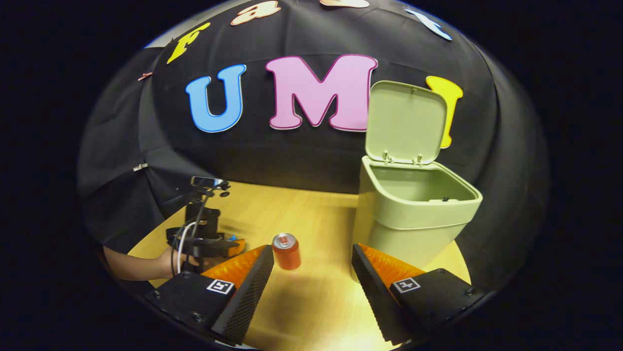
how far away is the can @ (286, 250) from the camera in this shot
30.3 centimetres
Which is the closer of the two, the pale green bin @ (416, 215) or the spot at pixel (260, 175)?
The pale green bin @ (416, 215)
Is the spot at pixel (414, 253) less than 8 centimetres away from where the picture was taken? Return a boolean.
False
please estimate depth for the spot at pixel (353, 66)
36.0 centimetres
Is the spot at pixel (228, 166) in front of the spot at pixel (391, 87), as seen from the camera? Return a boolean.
False
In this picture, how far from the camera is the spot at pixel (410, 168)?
31.7 centimetres
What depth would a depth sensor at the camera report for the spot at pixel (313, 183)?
69.0 centimetres
